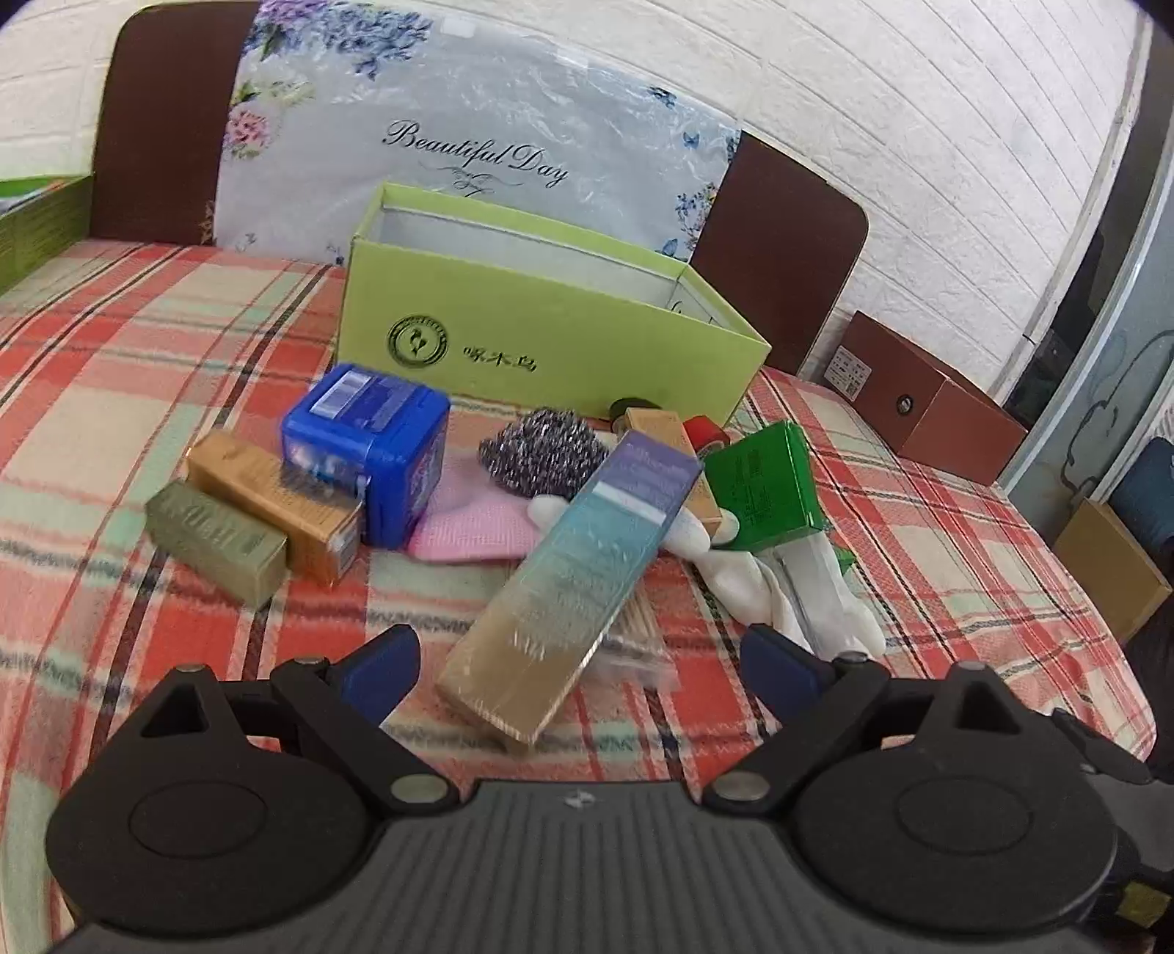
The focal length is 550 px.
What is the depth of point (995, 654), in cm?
32.7
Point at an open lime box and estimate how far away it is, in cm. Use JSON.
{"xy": [542, 323], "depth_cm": 30.5}
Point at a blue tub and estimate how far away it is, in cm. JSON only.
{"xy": [366, 455], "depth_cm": 18.9}
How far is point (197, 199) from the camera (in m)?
0.363
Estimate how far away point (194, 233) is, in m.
0.384
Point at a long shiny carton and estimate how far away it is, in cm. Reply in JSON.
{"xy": [566, 579], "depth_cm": 19.2}
